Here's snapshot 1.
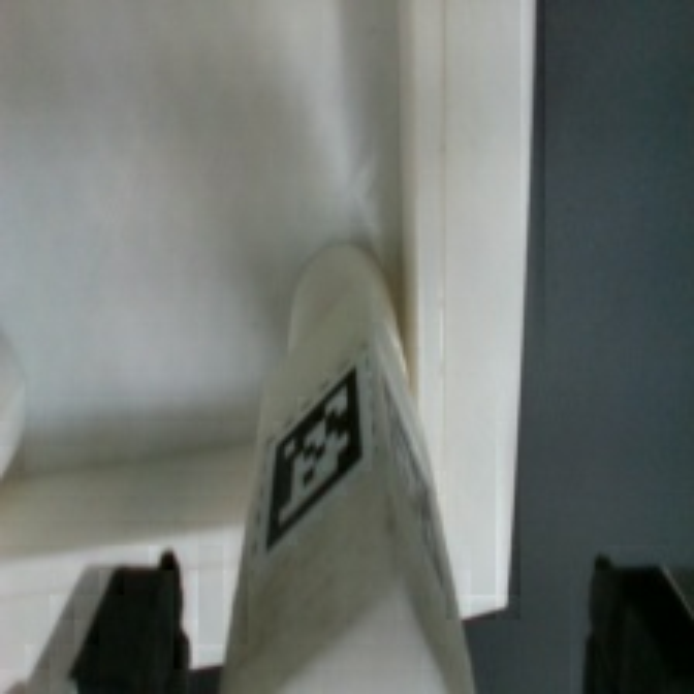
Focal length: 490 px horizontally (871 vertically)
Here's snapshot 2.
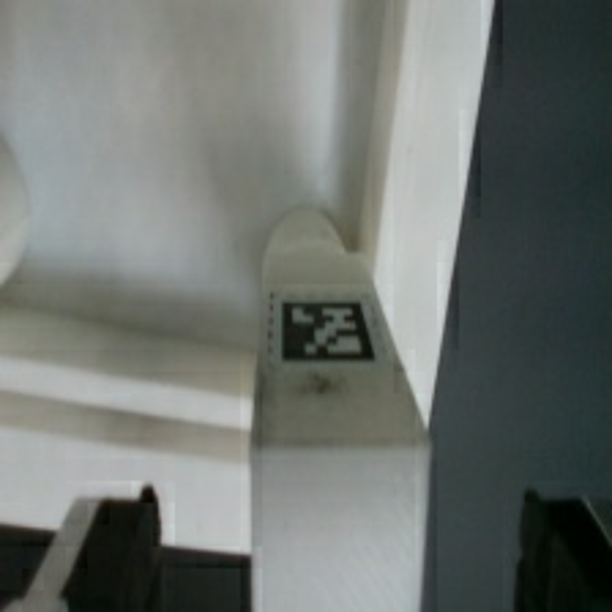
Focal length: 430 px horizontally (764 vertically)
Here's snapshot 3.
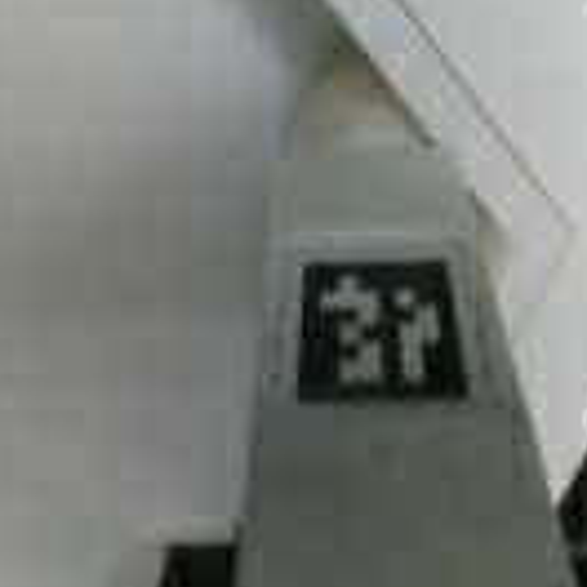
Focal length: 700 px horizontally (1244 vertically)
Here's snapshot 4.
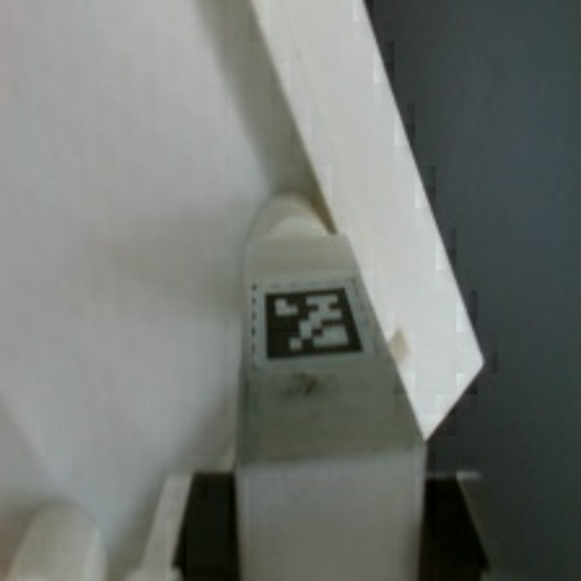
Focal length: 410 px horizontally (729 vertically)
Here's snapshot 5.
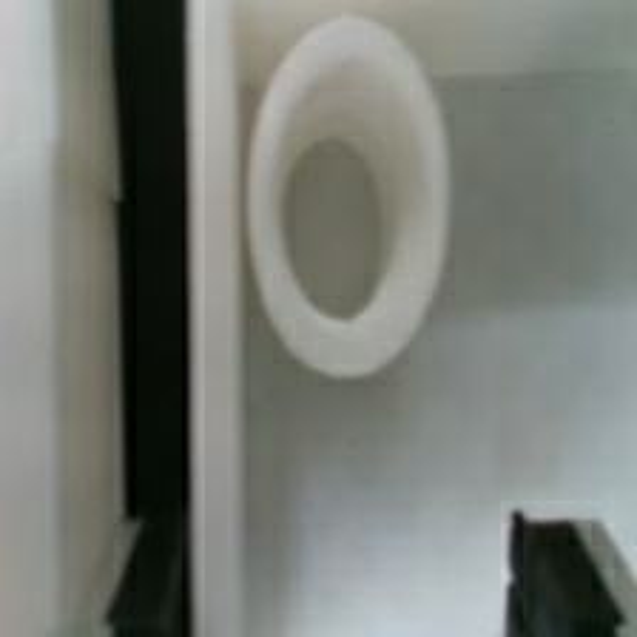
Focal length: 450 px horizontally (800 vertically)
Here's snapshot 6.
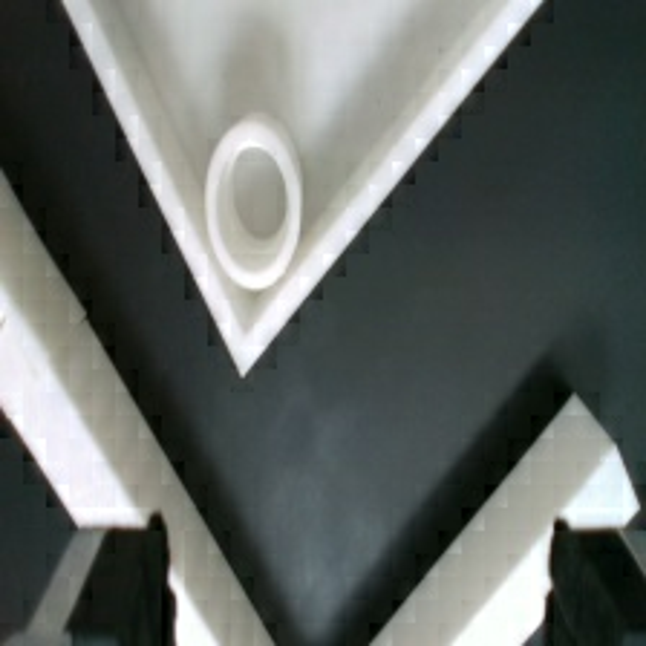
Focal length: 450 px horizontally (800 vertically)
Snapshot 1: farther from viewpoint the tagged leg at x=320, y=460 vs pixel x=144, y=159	pixel x=144, y=159
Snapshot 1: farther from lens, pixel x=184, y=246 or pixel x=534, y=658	pixel x=534, y=658
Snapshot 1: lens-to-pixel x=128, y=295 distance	0.148 m
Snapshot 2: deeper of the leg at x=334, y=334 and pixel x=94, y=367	pixel x=94, y=367
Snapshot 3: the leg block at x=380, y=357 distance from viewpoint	0.080 m
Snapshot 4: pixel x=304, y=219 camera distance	0.137 m
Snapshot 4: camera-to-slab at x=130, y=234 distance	0.150 m
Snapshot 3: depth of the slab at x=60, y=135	0.147 m
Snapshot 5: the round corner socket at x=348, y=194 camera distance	0.100 m
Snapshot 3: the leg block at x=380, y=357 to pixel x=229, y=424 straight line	0.088 m
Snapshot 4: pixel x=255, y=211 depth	0.153 m
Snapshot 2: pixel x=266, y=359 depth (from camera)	0.089 m
